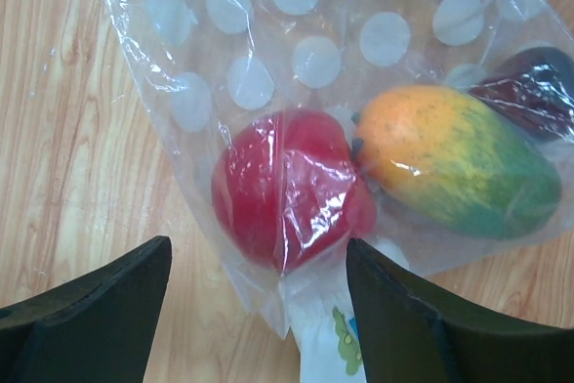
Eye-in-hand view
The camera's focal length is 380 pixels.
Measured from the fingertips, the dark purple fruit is 160 millimetres away.
